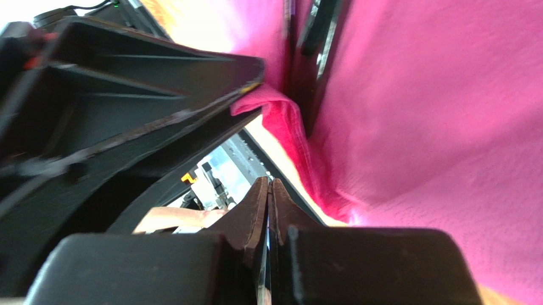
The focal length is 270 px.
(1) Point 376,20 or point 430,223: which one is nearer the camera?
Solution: Point 376,20.
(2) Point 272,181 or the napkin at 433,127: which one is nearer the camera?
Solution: The napkin at 433,127.
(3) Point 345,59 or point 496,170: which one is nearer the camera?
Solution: Point 496,170.
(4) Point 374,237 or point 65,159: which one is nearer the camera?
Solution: Point 374,237.
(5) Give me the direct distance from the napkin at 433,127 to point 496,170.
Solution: About 20 millimetres.
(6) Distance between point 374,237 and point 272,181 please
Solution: About 104 millimetres.
